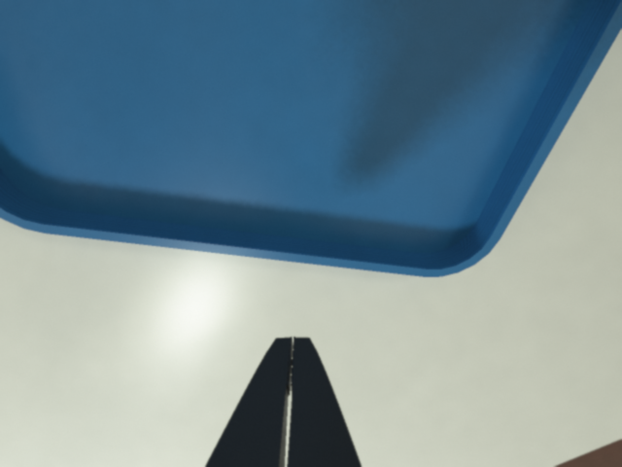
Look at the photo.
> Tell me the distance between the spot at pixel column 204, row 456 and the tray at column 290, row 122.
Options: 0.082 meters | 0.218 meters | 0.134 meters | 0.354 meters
0.354 meters
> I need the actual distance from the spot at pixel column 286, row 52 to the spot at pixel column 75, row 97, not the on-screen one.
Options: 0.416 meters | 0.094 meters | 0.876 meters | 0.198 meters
0.094 meters
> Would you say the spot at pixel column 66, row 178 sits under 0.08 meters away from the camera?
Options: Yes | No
No
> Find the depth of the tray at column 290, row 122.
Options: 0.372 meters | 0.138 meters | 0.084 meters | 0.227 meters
0.138 meters
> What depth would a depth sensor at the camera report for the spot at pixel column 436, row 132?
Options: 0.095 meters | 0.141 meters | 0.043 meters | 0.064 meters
0.141 meters
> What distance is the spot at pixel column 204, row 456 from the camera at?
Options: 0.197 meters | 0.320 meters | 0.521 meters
0.320 meters
